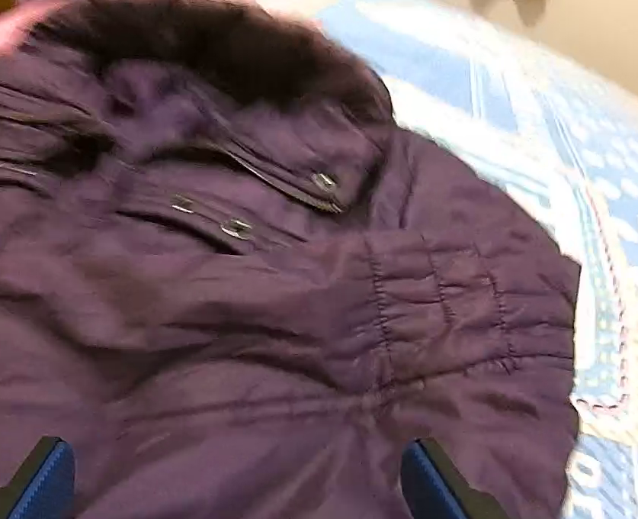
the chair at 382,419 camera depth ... no chair in this image
